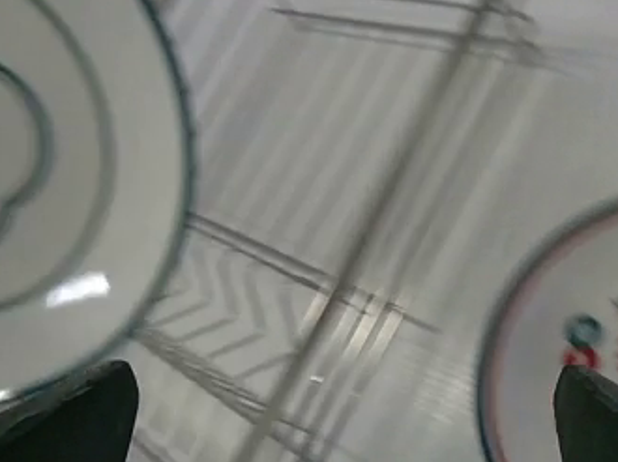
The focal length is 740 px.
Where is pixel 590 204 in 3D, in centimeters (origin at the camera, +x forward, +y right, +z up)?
(42.0, 16.5, 1.5)

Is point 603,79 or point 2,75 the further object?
point 603,79

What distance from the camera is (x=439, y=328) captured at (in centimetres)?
44.8

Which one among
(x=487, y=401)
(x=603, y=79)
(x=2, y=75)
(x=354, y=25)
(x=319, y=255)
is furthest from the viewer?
(x=354, y=25)

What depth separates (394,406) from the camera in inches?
17.50

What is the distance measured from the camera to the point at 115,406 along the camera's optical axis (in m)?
0.139

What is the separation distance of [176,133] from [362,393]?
0.255m

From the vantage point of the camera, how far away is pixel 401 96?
1.801 feet

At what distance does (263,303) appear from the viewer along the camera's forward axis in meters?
0.548

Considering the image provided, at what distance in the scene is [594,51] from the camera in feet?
1.517

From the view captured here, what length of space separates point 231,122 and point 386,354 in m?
0.287

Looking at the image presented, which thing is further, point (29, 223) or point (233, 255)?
point (233, 255)

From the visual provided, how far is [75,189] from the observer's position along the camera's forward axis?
0.269 metres

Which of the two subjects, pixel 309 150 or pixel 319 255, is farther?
pixel 309 150

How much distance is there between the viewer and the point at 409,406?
43.8 cm

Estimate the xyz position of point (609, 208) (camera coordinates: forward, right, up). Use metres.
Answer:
(0.378, 0.159, 0.012)

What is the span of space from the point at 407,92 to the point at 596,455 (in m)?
0.454

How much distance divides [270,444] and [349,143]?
9.00 inches

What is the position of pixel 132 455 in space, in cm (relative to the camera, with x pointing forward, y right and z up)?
(56.4, -13.5, -17.2)

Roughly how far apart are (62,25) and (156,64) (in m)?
0.033

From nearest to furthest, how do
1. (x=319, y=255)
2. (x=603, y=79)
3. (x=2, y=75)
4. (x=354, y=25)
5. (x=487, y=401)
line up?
1. (x=2, y=75)
2. (x=487, y=401)
3. (x=603, y=79)
4. (x=319, y=255)
5. (x=354, y=25)

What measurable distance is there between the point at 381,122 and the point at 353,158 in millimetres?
33

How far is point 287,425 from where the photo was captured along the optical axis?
19.15 inches
